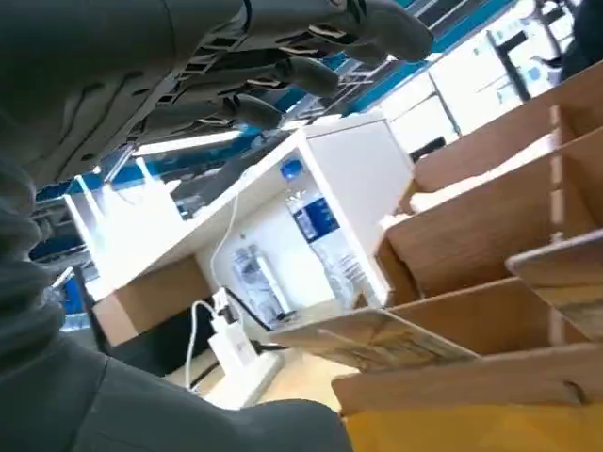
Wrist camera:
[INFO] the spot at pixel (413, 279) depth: 10.0 inches
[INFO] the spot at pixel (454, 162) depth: 10.8 inches
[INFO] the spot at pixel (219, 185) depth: 28.0 inches
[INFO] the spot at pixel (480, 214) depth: 8.4 inches
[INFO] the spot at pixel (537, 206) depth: 7.7 inches
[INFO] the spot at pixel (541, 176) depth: 7.4 inches
